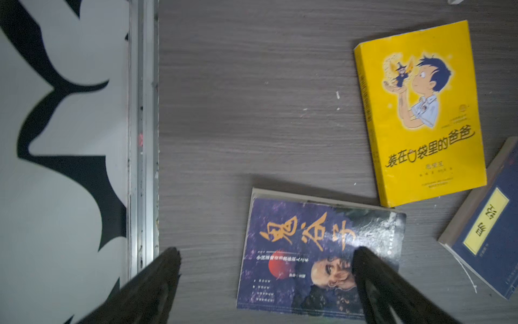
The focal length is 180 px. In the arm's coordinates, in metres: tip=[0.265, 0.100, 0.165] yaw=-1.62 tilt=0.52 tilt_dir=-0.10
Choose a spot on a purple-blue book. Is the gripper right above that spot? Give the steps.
Purple-blue book: pixel (306, 233)
Going straight down, the gripper lands at: (260, 207)
Error right in the picture ~ 0.058 m
Error up in the picture ~ -0.035 m
Picture right, in the arm's axes = (cos(yaw), sin(yaw)) = (cos(-1.62), sin(-1.62)) = (-0.049, -0.999)
Picture up, in the arm's axes = (-sin(yaw), cos(yaw)) = (0.999, -0.049)
Move = error right * picture right + error up * picture up = 0.058 * (-0.049, -0.999) + (-0.035) * (0.999, -0.049) = (-0.038, -0.056) m
Target = tip + move = (0.265, 0.100) + (-0.038, -0.056) = (0.227, 0.044) m
Length of the move = sqrt((-0.038)**2 + (-0.056)**2) = 0.068 m
Lined up (within 0.02 m)? 0.068 >= 0.02, so no
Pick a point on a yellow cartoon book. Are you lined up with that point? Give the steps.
Yellow cartoon book: pixel (416, 70)
Going straight down, the gripper lands at: (260, 207)
Error right in the picture ~ 0.211 m
Error up in the picture ~ 0.165 m
Picture right, in the arm's axes = (cos(yaw), sin(yaw)) = (cos(-1.62), sin(-1.62)) = (-0.049, -0.999)
Picture up, in the arm's axes = (-sin(yaw), cos(yaw)) = (0.999, -0.049)
Move = error right * picture right + error up * picture up = 0.211 * (-0.049, -0.999) + 0.165 * (0.999, -0.049) = (0.154, -0.219) m
Target = tip + move = (0.265, 0.100) + (0.154, -0.219) = (0.419, -0.119) m
Length of the move = sqrt(0.154**2 + (-0.219)**2) = 0.268 m
Lined up (within 0.02 m)? 0.268 >= 0.02, so no
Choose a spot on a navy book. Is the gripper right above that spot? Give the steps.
Navy book: pixel (479, 236)
Going straight down, the gripper lands at: (260, 207)
Error right in the picture ~ 0.311 m
Error up in the picture ~ -0.053 m
Picture right, in the arm's axes = (cos(yaw), sin(yaw)) = (cos(-1.62), sin(-1.62)) = (-0.049, -0.999)
Picture up, in the arm's axes = (-sin(yaw), cos(yaw)) = (0.999, -0.049)
Move = error right * picture right + error up * picture up = 0.311 * (-0.049, -0.999) + (-0.053) * (0.999, -0.049) = (-0.068, -0.308) m
Target = tip + move = (0.265, 0.100) + (-0.068, -0.308) = (0.197, -0.208) m
Length of the move = sqrt((-0.068)**2 + (-0.308)**2) = 0.315 m
Lined up (within 0.02 m)? 0.315 >= 0.02, so no
